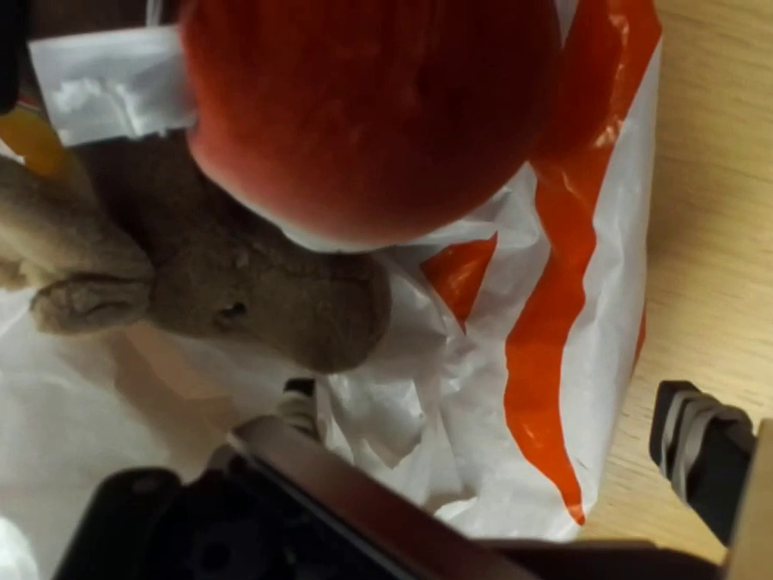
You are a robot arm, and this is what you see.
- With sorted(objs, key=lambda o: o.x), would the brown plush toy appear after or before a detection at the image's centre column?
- before
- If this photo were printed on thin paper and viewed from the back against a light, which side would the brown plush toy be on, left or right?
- right
